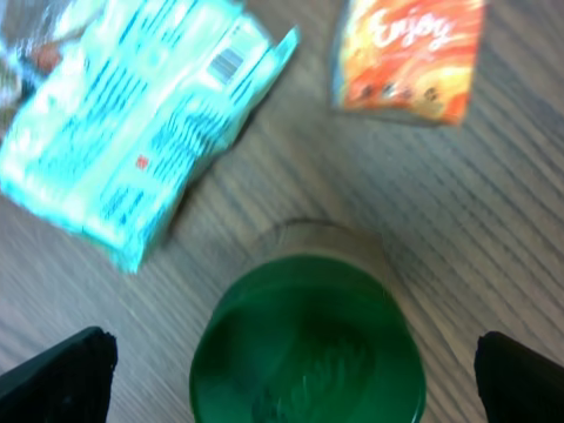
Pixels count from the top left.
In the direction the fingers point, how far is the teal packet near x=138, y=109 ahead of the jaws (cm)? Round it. Approximately 9 centimeters.
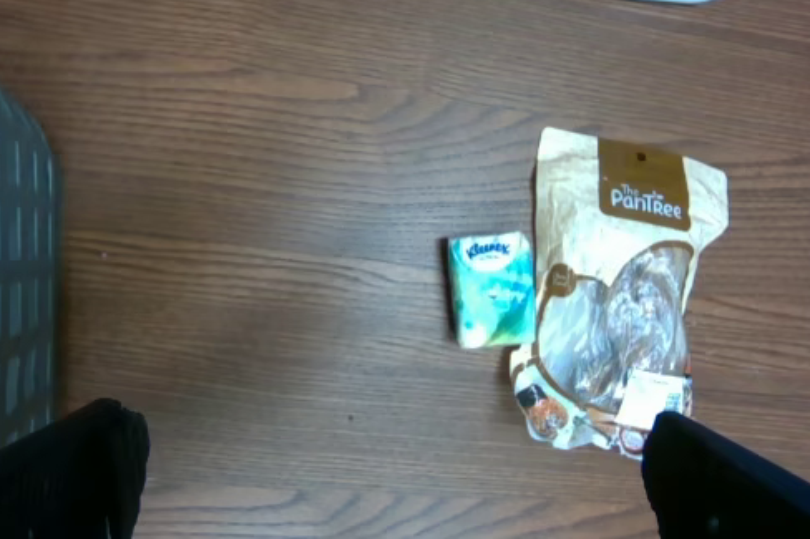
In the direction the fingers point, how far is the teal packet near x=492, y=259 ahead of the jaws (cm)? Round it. Approximately 25 centimeters.
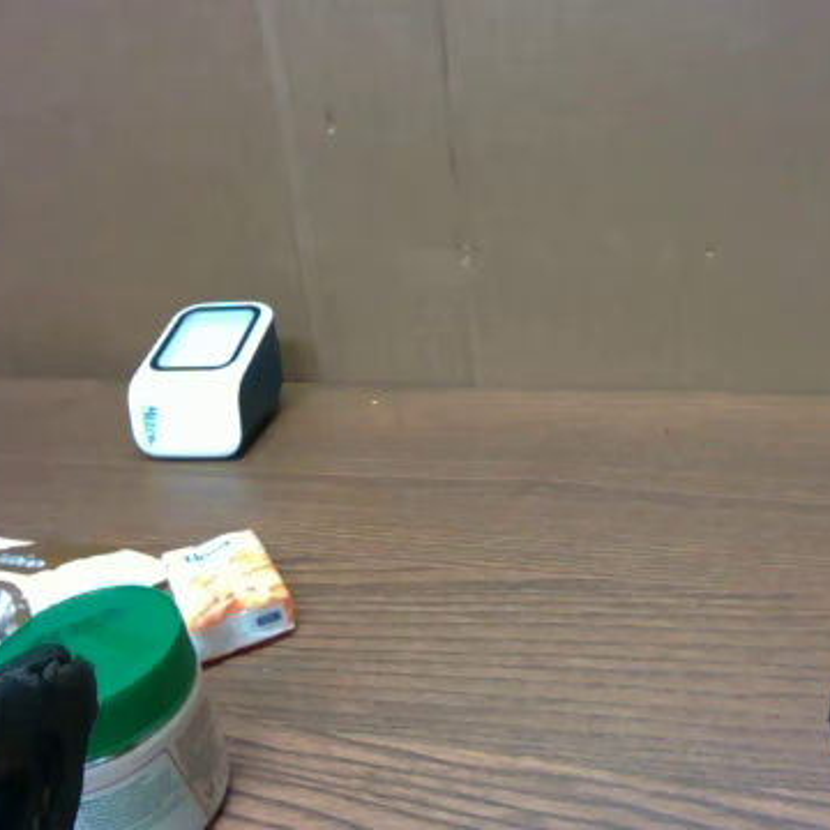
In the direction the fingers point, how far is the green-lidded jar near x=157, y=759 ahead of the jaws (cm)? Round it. Approximately 11 centimeters.
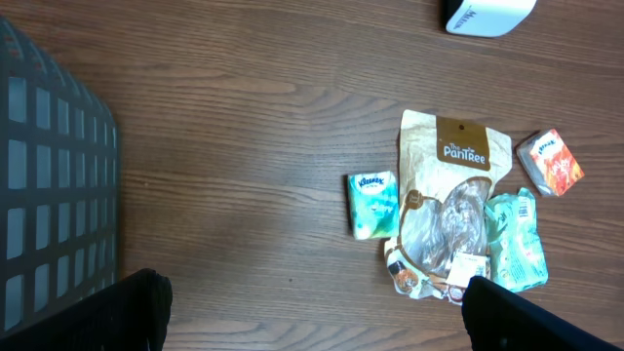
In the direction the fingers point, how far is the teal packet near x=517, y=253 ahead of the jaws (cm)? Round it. Approximately 24 centimeters.
